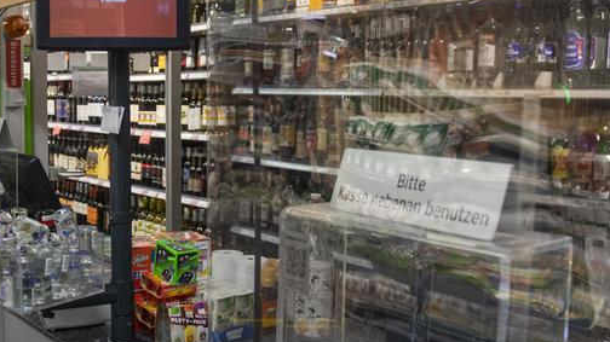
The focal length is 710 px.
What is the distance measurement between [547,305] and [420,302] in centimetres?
20

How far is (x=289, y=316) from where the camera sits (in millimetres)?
1409

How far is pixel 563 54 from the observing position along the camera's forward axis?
1.33 m

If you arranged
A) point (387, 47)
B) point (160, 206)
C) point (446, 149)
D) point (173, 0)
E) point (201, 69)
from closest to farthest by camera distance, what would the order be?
point (446, 149) → point (387, 47) → point (173, 0) → point (201, 69) → point (160, 206)

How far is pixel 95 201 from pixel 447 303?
21.4 ft

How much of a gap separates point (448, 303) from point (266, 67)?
0.65 m

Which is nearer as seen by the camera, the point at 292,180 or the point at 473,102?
the point at 473,102

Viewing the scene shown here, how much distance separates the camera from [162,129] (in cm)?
574

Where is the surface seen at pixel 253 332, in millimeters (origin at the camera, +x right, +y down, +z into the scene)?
(-115, 362, 1574)

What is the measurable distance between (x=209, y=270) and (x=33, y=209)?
1.35m

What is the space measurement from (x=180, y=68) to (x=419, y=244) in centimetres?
439

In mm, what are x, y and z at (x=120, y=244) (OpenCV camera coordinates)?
(-625, 250, 2382)

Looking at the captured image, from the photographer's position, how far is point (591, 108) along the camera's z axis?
1175 mm

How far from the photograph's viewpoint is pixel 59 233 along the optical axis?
8.22 feet

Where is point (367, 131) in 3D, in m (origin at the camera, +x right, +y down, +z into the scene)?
(0.12, -0.07, 1.32)

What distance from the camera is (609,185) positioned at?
1.18m

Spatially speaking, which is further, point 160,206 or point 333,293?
point 160,206

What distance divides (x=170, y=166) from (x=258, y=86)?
3544mm

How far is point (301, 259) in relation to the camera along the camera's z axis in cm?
139

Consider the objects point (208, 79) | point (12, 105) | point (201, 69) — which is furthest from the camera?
point (201, 69)

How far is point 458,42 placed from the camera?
1.34 metres

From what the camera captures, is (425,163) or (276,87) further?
(276,87)

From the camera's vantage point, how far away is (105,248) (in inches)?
125
